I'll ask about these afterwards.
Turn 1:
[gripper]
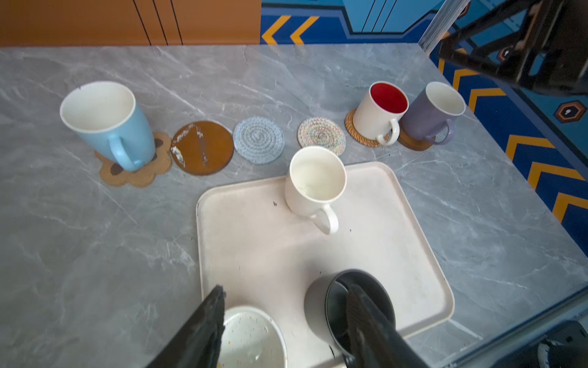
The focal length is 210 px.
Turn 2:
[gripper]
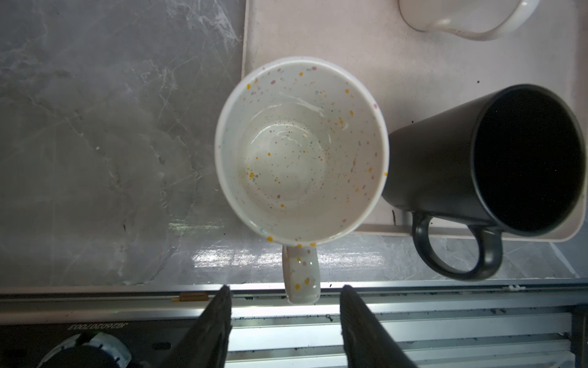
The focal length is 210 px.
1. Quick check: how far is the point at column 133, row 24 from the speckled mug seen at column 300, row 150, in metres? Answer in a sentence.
The 3D distance between the point at column 133, row 24 and the speckled mug seen at column 300, row 150 comes to 0.181 meters.
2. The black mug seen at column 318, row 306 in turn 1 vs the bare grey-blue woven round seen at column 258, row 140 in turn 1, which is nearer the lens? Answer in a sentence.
Looking at the black mug seen at column 318, row 306 in turn 1 and the bare grey-blue woven round seen at column 258, row 140 in turn 1, what sits nearer the lens is the black mug.
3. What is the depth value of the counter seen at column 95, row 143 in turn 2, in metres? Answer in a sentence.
Measured from the camera, the counter seen at column 95, row 143 in turn 2 is 0.179 meters away.
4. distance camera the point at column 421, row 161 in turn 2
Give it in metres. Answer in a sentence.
The z-distance from the camera to the point at column 421, row 161 in turn 2 is 0.148 meters.
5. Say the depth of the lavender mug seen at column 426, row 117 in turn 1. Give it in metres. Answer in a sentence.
The lavender mug seen at column 426, row 117 in turn 1 lies at roughly 0.425 meters from the camera.
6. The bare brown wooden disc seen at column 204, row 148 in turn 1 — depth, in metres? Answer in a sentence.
Measured from the camera, the bare brown wooden disc seen at column 204, row 148 in turn 1 is 0.379 meters away.
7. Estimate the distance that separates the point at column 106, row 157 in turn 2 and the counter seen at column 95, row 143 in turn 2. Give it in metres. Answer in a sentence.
In the real scene, the point at column 106, row 157 in turn 2 and the counter seen at column 95, row 143 in turn 2 are separated by 0.014 meters, point to point.
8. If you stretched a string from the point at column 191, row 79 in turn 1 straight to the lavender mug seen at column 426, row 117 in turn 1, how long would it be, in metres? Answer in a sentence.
The distance separating the point at column 191, row 79 in turn 1 and the lavender mug seen at column 426, row 117 in turn 1 is roughly 0.512 meters.
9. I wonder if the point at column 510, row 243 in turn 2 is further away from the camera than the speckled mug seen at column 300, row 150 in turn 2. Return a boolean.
true
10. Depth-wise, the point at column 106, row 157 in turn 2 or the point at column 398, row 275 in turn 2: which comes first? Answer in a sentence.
Checking the point at column 106, row 157 in turn 2 against the point at column 398, row 275 in turn 2, the one with less depth is the point at column 106, row 157 in turn 2.
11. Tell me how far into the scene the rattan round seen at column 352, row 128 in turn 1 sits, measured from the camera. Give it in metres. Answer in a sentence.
Seen from the camera, the rattan round seen at column 352, row 128 in turn 1 lies at a depth of 0.470 meters.
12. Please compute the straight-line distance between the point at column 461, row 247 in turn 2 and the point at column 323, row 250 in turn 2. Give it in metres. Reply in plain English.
Straight-line distance, the point at column 461, row 247 in turn 2 to the point at column 323, row 250 in turn 2: 0.156 meters.
